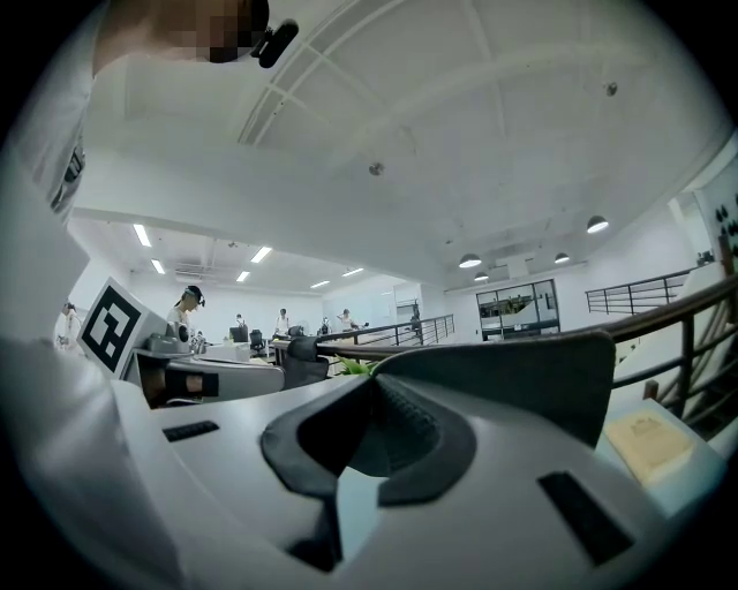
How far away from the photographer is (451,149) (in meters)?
2.104

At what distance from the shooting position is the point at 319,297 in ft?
24.658

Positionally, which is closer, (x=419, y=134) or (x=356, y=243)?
(x=419, y=134)

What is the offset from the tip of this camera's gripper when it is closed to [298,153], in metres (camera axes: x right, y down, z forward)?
(-1.092, -1.989, 1.889)

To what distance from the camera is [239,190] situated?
5.487ft

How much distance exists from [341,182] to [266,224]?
1.447 metres

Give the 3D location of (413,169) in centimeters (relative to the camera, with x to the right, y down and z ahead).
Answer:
(63.7, -197.1, 251.2)

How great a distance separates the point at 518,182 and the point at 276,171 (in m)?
4.312

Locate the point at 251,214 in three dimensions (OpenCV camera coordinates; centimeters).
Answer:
(-153.2, -92.4, 180.5)

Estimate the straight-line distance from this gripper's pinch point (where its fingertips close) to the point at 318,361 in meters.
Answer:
1.069

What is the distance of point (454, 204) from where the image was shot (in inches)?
129.55

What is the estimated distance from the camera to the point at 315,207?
2480 mm

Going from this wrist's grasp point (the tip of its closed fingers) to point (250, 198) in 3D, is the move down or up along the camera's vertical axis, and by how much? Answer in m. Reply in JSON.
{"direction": "up", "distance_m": 1.202}

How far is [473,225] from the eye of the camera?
3.970 m

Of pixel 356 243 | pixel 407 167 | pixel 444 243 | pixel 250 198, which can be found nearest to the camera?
pixel 250 198

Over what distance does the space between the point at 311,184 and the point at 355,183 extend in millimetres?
738

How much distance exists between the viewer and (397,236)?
4.061 metres

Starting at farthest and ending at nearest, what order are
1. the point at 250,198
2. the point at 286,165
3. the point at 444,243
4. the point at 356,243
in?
the point at 444,243, the point at 356,243, the point at 286,165, the point at 250,198

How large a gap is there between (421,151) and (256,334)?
660.2 cm

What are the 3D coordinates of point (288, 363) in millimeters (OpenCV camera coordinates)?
(-643, 560, 1163)

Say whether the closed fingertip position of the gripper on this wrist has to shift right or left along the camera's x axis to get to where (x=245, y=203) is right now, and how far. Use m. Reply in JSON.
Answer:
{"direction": "left", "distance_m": 1.610}

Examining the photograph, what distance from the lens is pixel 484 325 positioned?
250.06 inches

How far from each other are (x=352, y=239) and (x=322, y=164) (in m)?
1.318

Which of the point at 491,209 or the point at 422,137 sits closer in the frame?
the point at 422,137

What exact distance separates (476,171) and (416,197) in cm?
121.5

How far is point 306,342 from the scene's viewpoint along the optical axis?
112.2cm

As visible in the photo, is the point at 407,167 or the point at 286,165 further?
the point at 407,167
